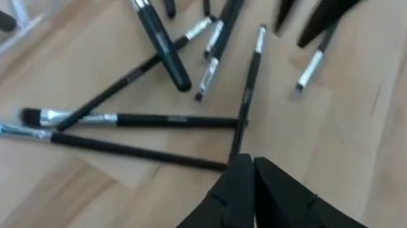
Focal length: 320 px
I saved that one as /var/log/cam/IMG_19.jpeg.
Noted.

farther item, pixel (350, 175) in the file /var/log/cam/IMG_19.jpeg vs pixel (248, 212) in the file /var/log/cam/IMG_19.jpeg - Pixel (350, 175) in the file /var/log/cam/IMG_19.jpeg.
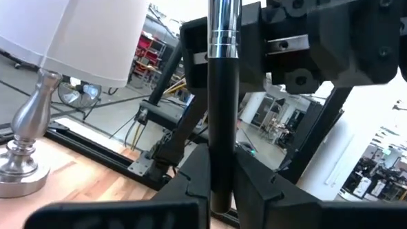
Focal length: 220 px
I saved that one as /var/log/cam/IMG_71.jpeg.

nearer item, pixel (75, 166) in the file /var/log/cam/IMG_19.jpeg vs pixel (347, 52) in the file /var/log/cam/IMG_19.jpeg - Pixel (75, 166) in the file /var/log/cam/IMG_19.jpeg.
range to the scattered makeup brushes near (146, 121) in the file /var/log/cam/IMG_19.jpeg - 8 in.
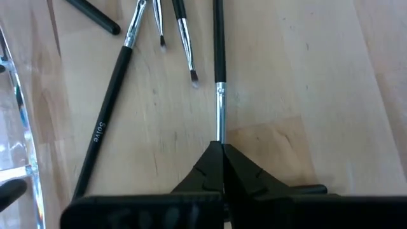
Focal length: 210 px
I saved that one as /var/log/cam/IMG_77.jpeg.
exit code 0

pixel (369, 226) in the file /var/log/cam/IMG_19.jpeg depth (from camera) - 8 in.
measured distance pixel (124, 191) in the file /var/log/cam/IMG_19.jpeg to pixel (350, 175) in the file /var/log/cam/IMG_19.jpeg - 6 in.
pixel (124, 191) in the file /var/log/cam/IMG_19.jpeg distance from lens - 7 in.
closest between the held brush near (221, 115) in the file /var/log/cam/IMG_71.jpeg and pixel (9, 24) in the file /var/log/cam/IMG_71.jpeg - The held brush near (221, 115) in the file /var/log/cam/IMG_71.jpeg.
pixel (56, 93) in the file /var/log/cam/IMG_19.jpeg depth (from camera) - 8 in.
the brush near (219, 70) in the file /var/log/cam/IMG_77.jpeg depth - 4 in.
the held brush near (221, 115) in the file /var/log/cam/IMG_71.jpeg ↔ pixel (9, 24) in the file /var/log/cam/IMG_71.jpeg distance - 14 in.
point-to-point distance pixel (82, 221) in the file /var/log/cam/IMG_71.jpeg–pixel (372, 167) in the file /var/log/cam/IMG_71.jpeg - 223 in.
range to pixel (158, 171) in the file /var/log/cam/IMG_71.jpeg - 27 in.
